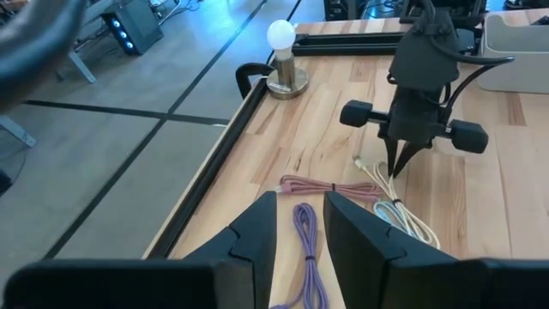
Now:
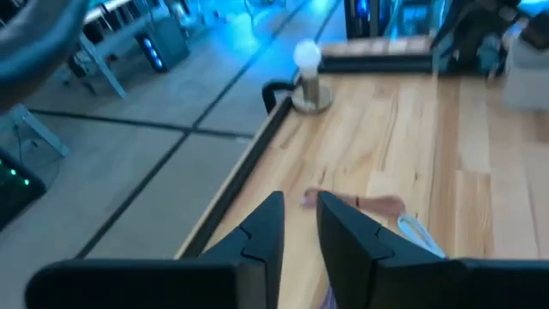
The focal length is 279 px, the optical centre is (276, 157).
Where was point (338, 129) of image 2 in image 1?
[314, 113]
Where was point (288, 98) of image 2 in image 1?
[263, 81]
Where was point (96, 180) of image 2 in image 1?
[66, 171]
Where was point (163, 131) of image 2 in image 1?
[137, 118]
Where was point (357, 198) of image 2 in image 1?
[333, 185]
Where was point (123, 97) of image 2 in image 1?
[93, 82]
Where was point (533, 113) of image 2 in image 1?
[505, 95]
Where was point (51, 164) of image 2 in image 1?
[16, 156]
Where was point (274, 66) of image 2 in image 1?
[252, 48]
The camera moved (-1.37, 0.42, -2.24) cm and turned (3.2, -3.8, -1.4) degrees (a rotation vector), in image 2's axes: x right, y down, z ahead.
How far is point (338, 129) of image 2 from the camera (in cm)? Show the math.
In image 1: (314, 113)
Lens distortion: small
Corrected for the turn = (314, 113) rotated by (-3.2, 3.8, 1.4) degrees = (334, 130)
Disparity in x = 334 - 338 = -4 px, too small to triangulate
Depth ~ 60.0 cm
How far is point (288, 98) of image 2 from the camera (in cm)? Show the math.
In image 1: (263, 81)
Lens distortion: small
Corrected for the turn = (263, 81) rotated by (-3.2, 3.8, 1.4) degrees = (283, 97)
Disparity in x = 283 - 288 = -5 px, too small to triangulate
Depth ~ 70.0 cm
